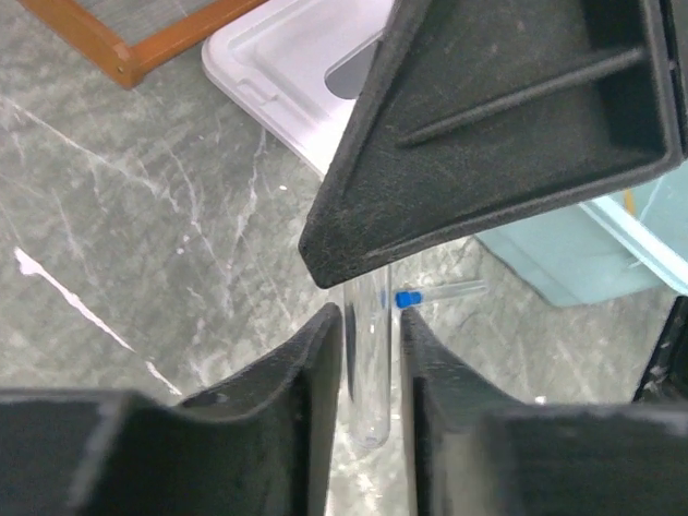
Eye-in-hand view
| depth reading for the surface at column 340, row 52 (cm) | 43 |
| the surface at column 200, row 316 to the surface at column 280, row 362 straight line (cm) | 26 |
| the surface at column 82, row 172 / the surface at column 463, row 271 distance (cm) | 30 |
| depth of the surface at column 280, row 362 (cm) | 10 |
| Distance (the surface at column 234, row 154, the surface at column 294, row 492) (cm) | 34 |
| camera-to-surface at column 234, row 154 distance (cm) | 39 |
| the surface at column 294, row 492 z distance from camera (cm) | 8 |
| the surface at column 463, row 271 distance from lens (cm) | 40 |
